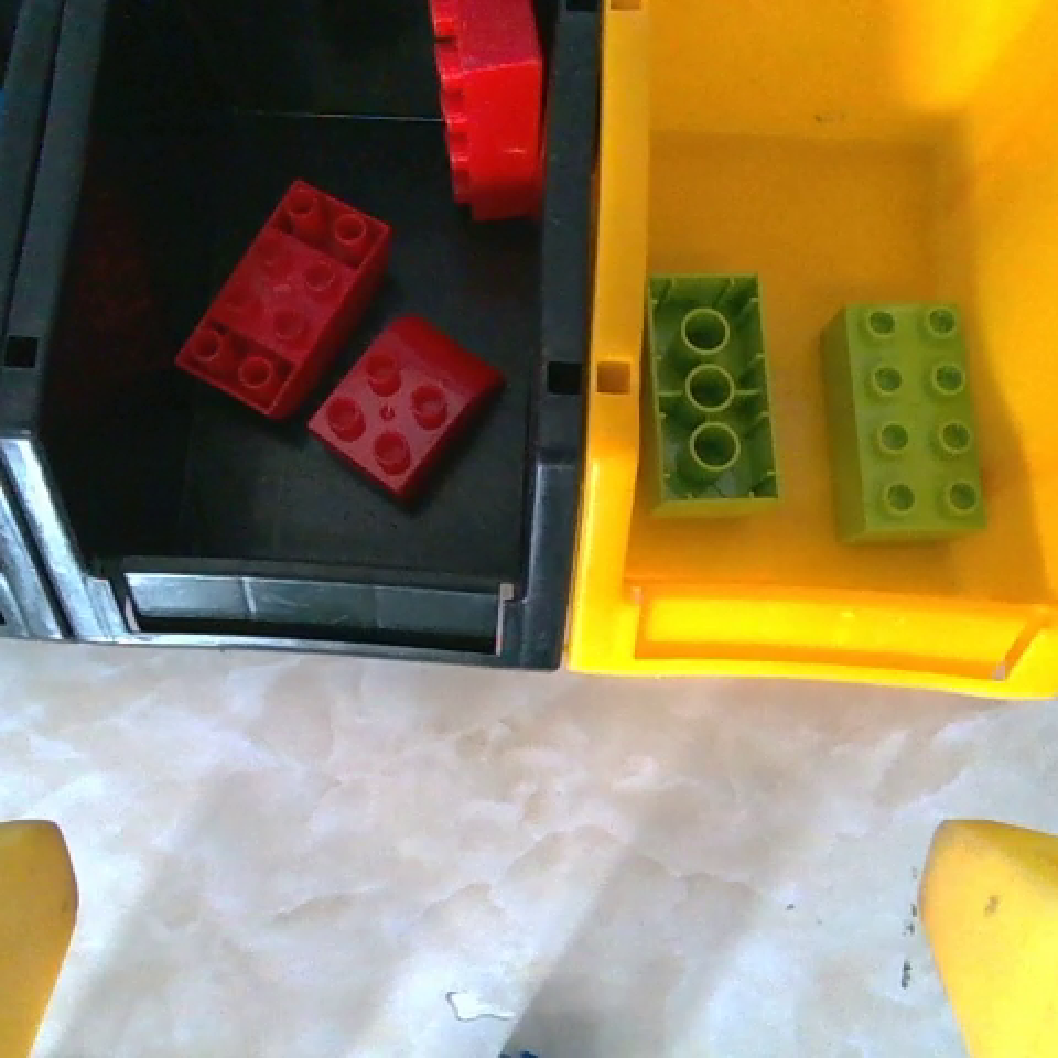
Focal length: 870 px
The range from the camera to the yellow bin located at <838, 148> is 26 centimeters.
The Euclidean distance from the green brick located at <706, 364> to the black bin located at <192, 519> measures 15 centimeters.
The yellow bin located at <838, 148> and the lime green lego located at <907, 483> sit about 11 centimeters from each other.
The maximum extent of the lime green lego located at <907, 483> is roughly 6 centimeters.
